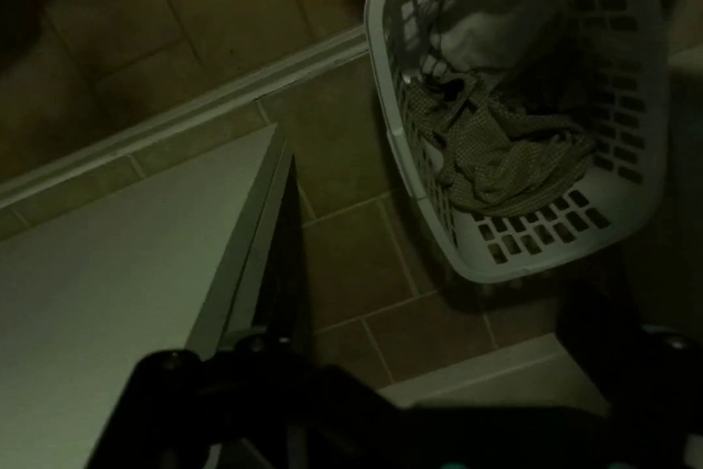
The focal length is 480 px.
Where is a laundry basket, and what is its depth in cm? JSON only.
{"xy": [476, 273], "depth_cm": 92.6}
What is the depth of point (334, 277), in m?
1.212
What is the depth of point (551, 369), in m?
1.292
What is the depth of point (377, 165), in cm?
106.5
